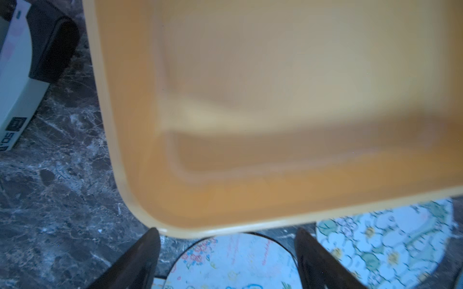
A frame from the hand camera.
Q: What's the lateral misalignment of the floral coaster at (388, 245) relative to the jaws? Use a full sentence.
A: The TCP must translate sideways to align with the floral coaster at (388, 245), by 205 millimetres right.
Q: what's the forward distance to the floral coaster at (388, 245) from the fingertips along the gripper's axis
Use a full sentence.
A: The fingertips would come level with the floral coaster at (388, 245) after a forward move of 67 millimetres.
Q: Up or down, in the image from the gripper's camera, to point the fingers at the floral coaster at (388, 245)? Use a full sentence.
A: To aim directly at the floral coaster at (388, 245), the end effector must shift, in its own camera frame, down.
